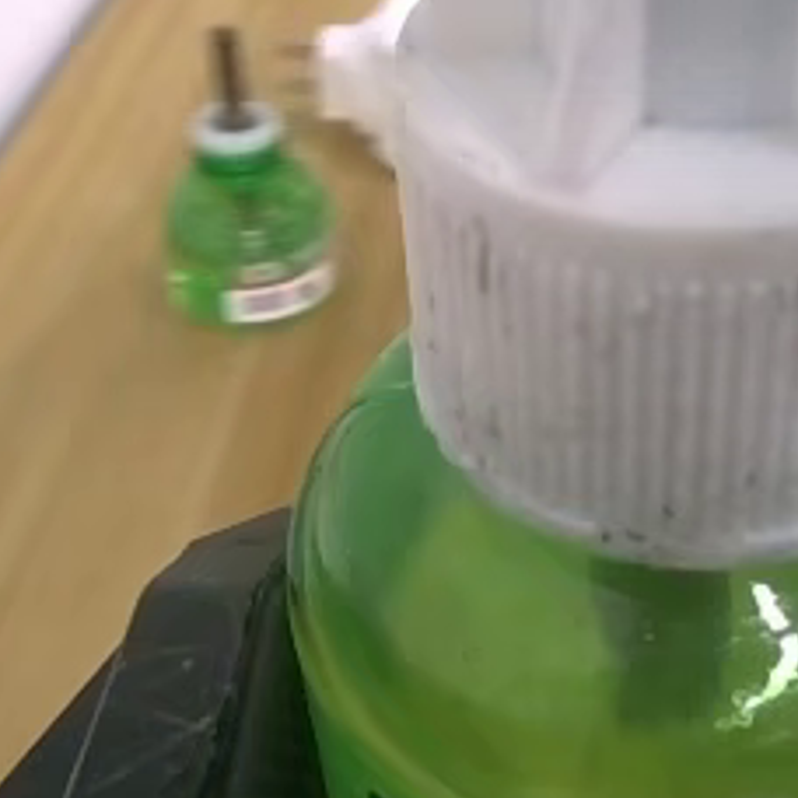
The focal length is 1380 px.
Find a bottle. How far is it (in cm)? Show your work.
Pixel: (250, 211)
Endpoints: (180, 178), (316, 178)
Apparent size = 316 - 180 = 136 px
Real size ≈ 3.3 cm
Distance = focal length * real size / apparent size = 1380 * 3.3 / 136 = 33.5 cm
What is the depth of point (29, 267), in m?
0.375
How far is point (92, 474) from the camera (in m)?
0.318
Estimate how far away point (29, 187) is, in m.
0.406
